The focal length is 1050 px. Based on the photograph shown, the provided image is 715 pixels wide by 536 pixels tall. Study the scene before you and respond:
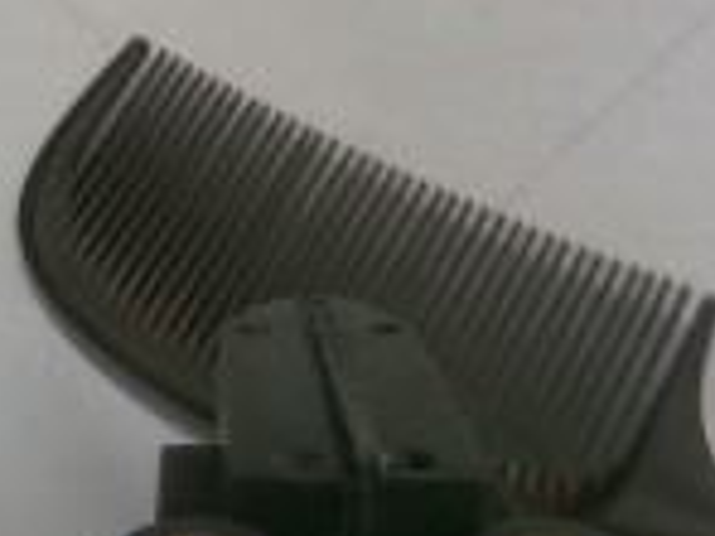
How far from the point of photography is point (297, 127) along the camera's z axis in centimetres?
18.0

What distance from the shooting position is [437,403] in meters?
0.089

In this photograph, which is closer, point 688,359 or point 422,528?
point 422,528

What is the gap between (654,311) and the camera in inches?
6.70

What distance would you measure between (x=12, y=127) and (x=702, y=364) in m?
0.118

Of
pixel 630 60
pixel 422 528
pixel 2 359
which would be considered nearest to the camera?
pixel 422 528

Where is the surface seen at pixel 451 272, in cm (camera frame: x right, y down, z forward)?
(1.4, 0.1, 17.1)

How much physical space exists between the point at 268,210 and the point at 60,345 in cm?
4.1

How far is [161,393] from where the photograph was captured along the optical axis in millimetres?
162

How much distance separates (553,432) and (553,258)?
2.9 centimetres

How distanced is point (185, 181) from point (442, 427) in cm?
10.0

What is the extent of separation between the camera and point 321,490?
0.077 meters

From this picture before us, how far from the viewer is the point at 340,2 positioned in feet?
0.621

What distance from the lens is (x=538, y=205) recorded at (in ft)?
0.581

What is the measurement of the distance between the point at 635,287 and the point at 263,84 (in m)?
0.070

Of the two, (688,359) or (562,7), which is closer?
(688,359)

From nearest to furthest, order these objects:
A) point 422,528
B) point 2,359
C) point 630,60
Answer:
point 422,528 < point 2,359 < point 630,60

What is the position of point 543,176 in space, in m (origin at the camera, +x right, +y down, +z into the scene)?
(0.030, -0.015, 0.179)

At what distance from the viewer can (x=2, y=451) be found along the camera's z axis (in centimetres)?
15.8

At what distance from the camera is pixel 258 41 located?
186 mm

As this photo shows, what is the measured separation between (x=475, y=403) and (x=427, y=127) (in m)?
0.048

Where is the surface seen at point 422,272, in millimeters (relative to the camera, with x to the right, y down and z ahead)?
(10, 1, 171)
